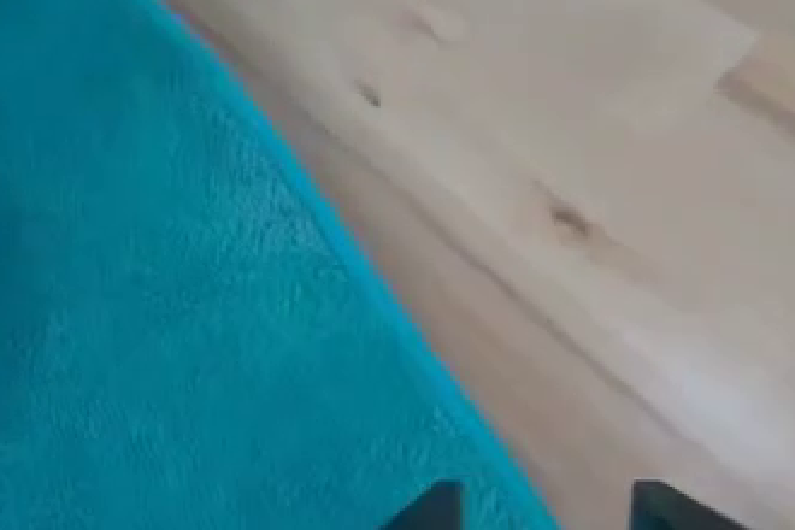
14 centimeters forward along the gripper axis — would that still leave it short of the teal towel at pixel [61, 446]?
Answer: Nope
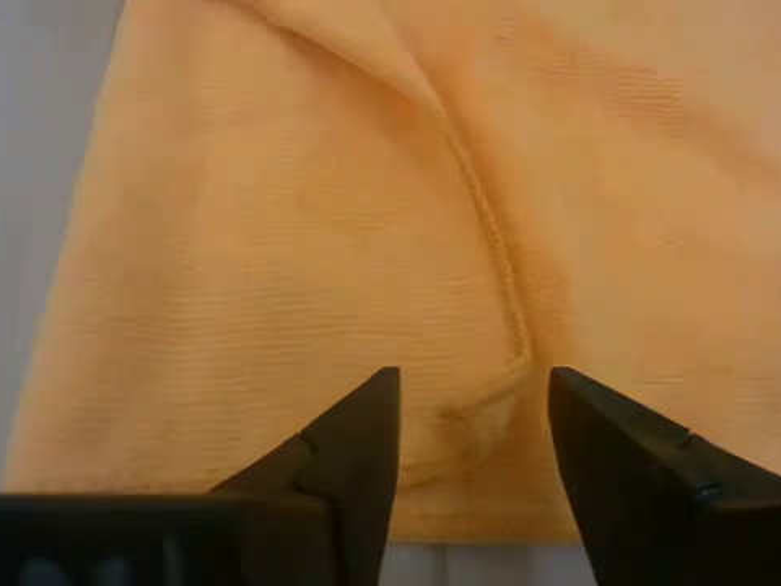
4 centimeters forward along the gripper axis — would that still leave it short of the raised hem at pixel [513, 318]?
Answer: Nope
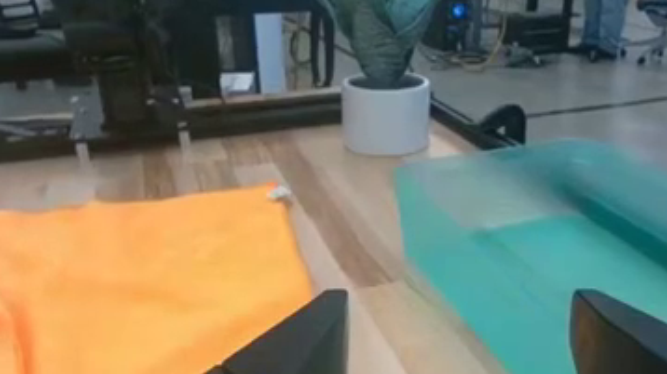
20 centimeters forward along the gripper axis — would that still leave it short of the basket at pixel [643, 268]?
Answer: Yep
